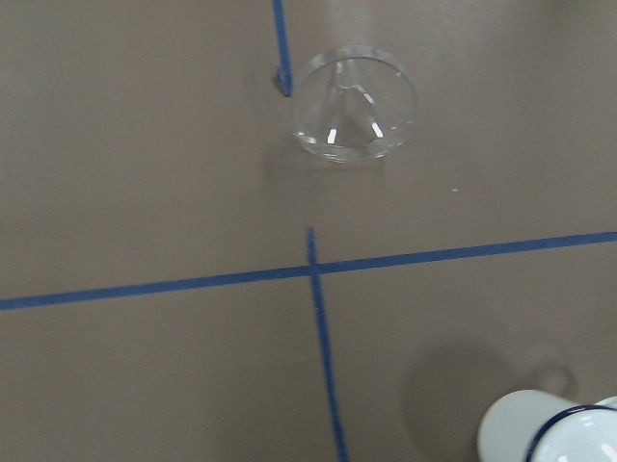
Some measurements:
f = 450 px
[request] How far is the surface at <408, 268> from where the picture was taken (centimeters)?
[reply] approximately 42.3 centimeters
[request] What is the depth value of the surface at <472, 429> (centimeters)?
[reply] approximately 40.2 centimeters
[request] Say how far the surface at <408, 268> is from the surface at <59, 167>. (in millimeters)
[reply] approximately 349 millimeters
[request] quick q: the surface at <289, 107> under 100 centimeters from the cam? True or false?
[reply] true
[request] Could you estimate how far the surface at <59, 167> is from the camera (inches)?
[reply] approximately 17.1 inches
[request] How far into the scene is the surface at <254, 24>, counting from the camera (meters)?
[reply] approximately 0.457 meters
